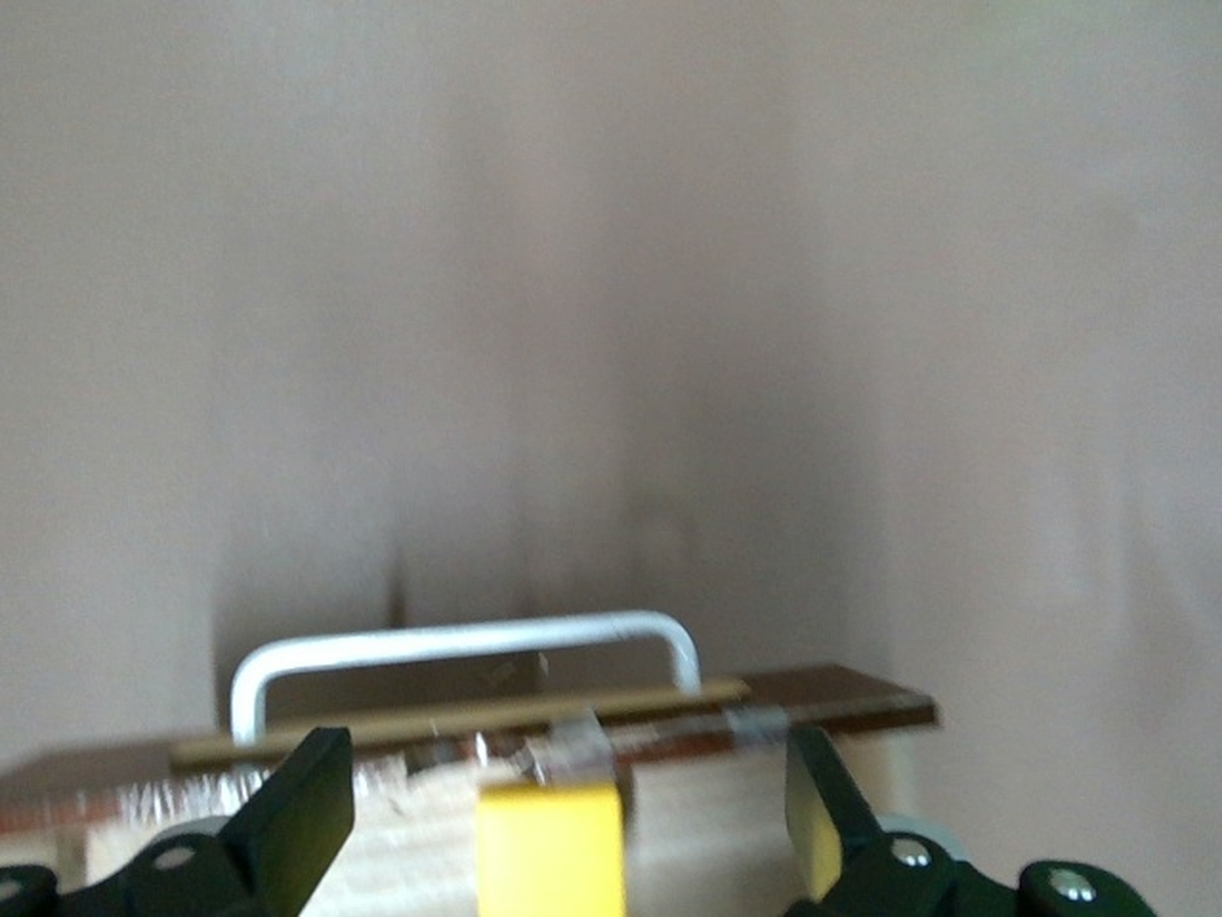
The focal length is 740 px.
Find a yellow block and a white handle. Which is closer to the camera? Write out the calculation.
Yellow block: at (548, 841), depth: about 25.6 cm
White handle: at (417, 644), depth: about 32.5 cm
Depths: 25.6 < 32.5
Closer to the camera: yellow block
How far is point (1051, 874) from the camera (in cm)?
9.8
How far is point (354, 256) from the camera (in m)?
0.417
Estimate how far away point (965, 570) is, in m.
0.472
